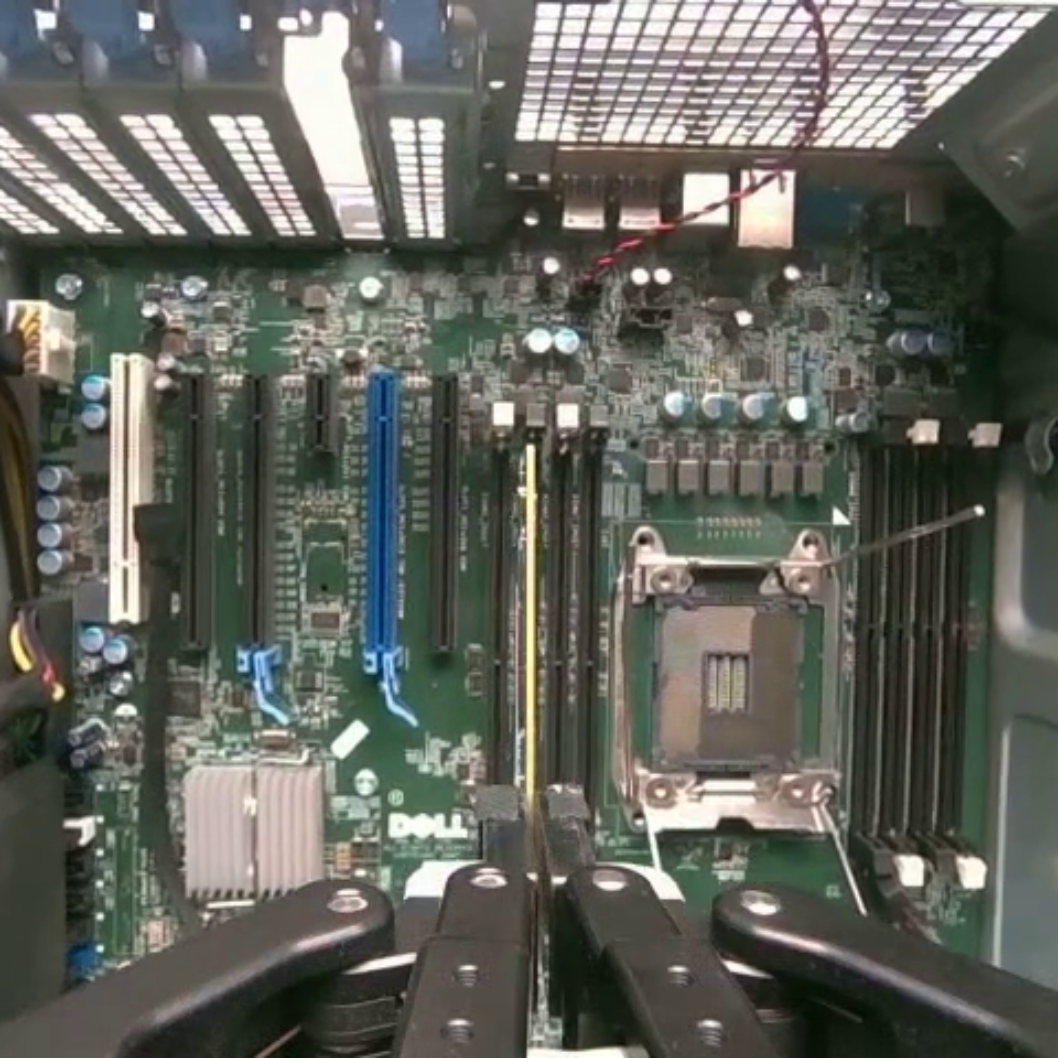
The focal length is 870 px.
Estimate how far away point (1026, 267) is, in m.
0.28
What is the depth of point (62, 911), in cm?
26.8
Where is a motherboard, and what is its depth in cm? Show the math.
Position in the image: (333, 417)
Edges: (77, 604), (989, 579)
Span in pixels = sqrt((989 - 77)^2 + (604 - 579)^2) = 912 px
Actual span: about 30.9 cm
Distance = focal length * actual span / span in pixels = 870 * 30.9 / 912 = 29.5 cm
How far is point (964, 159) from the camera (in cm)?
24.0
